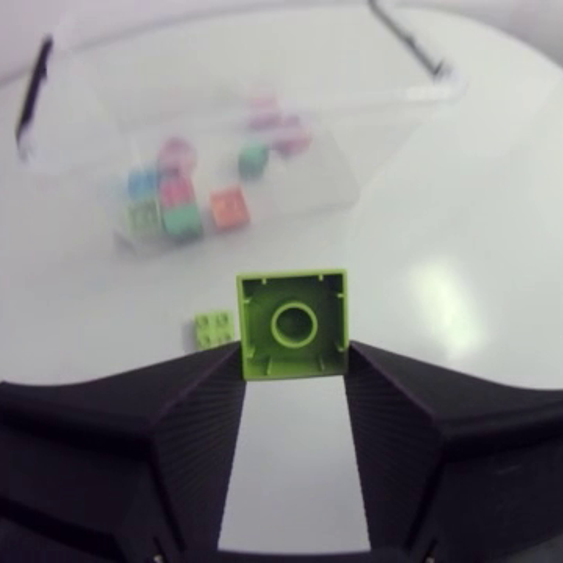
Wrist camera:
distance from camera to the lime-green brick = 4.2 inches.
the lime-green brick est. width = 1.3 inches.
